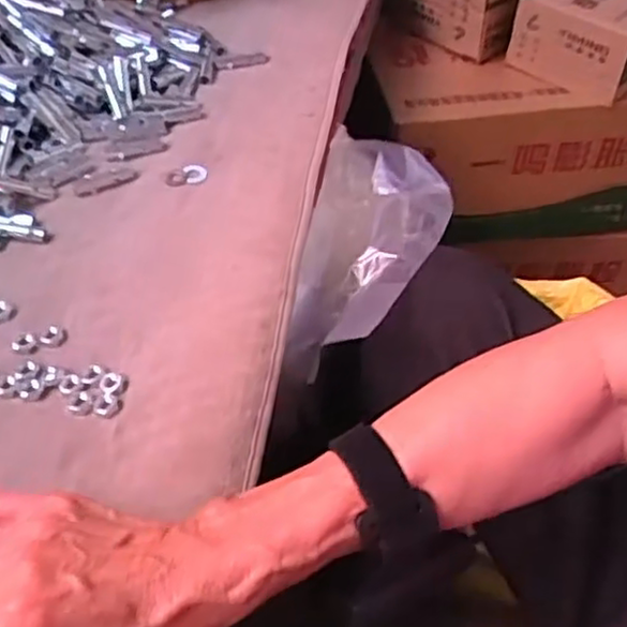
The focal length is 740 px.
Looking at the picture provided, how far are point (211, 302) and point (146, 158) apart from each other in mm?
153

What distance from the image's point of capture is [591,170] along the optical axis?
80.8 cm

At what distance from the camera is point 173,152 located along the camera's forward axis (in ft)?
1.834

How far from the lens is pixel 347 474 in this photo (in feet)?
1.086

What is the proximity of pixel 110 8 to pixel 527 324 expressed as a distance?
43.0 cm

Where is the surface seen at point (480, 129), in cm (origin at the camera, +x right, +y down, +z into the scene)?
(16.9, -18.5, 75.2)

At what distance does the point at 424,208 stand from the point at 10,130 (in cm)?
30.5

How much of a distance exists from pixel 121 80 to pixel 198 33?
10.5cm

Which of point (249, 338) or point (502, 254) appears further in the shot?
point (502, 254)

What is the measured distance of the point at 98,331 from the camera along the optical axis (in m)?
0.457

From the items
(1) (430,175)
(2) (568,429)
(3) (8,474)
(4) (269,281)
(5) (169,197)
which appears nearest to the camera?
(2) (568,429)

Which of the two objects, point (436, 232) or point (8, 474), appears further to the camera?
point (436, 232)

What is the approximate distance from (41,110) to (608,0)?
0.547 metres

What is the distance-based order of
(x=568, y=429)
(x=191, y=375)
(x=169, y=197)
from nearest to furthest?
(x=568, y=429) → (x=191, y=375) → (x=169, y=197)

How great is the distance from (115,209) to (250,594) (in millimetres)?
306

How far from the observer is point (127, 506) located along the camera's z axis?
386 mm

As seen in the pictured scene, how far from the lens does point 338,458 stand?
341 mm

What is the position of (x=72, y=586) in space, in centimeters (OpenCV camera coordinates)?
(-9.5, 10.8, 29.3)

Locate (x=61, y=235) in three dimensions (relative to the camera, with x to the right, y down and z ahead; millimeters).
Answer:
(-169, -52, 509)

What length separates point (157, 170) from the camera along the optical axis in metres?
0.546

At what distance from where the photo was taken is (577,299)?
0.591m

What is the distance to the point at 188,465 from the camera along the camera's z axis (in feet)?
1.307

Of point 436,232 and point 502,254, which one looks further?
point 502,254
